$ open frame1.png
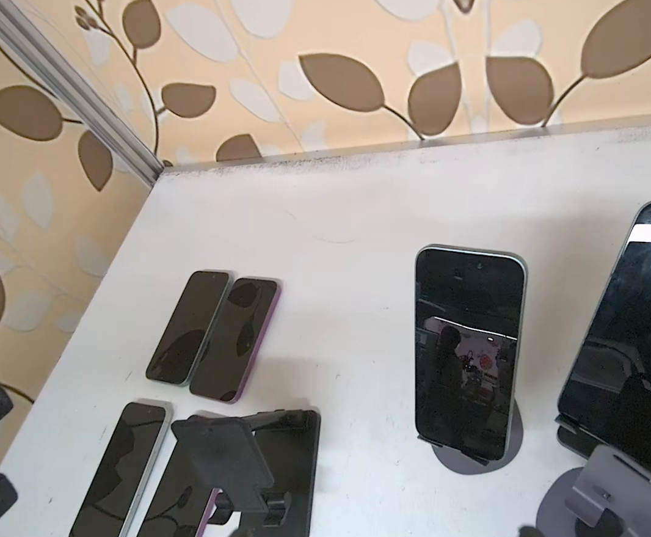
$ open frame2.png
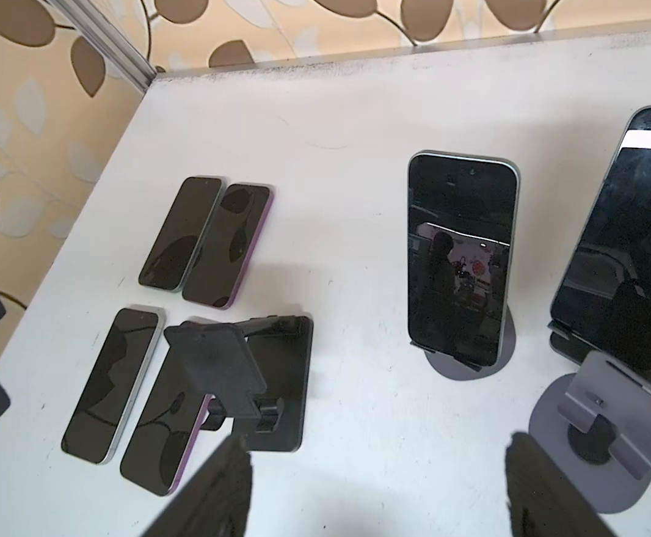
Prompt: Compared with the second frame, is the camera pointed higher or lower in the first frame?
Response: higher

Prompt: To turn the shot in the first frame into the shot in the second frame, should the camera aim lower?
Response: yes

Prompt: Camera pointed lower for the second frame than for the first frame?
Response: yes

